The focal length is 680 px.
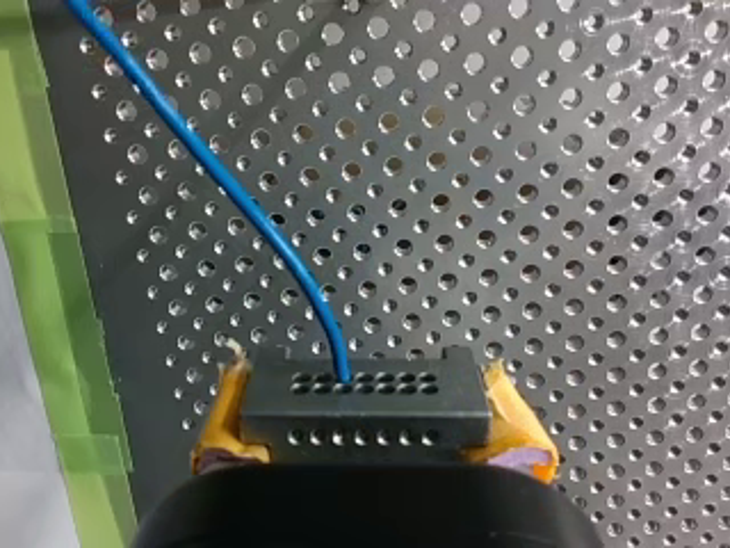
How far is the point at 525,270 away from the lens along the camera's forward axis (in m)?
0.34

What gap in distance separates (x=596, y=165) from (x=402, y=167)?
0.09 metres

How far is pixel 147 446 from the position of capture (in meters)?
0.39

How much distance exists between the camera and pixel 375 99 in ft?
1.02

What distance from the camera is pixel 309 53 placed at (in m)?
0.31

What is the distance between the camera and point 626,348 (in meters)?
0.35

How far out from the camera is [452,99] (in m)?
0.31

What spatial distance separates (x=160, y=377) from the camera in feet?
1.22

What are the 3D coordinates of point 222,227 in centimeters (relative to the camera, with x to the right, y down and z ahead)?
(-7.0, -2.3, 33.8)

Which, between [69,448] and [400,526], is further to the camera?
[69,448]

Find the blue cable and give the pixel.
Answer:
(240, 195)

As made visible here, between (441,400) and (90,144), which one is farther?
(90,144)

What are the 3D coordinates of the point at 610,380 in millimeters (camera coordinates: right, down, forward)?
(127, 55, 359)

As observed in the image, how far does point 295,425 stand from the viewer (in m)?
0.11

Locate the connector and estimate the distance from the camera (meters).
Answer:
[366, 400], 0.112 meters

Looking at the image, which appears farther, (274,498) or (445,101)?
(445,101)

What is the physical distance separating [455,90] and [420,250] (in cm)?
7.6

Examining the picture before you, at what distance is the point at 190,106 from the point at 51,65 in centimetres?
6.5

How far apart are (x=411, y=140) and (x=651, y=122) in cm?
10.6
